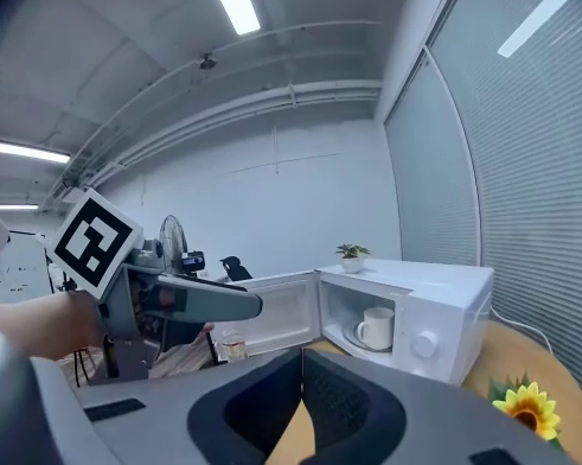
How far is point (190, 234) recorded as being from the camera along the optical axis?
247.7cm

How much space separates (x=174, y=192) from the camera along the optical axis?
2.587m

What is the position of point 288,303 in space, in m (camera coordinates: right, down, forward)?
(-0.010, 0.221, 0.534)

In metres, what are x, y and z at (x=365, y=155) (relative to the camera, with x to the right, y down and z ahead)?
(0.955, -1.027, 2.189)

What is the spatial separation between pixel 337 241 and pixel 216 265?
5.431ft

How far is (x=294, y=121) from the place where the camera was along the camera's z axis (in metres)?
2.399

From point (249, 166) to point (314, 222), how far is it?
1.178 metres

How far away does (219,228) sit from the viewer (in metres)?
2.410

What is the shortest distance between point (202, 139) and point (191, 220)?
127.1 centimetres

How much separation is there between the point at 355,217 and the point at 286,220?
85.8 centimetres

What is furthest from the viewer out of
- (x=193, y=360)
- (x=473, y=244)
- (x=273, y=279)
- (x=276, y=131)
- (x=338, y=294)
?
(x=276, y=131)

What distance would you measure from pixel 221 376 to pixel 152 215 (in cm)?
345.0

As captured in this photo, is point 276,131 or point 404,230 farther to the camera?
point 276,131

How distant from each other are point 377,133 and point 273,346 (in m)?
2.683

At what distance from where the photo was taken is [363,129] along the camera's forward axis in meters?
2.241

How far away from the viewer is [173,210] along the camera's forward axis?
100.84 inches

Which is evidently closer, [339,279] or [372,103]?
[339,279]

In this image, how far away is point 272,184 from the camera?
2352 mm

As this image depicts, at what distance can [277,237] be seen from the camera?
227.5 cm

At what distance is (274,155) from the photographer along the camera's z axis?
2389 millimetres

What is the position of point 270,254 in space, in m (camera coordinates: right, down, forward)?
(-0.260, 0.277, 2.271)

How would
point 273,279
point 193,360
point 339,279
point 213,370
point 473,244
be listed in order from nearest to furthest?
point 213,370 → point 339,279 → point 273,279 → point 473,244 → point 193,360
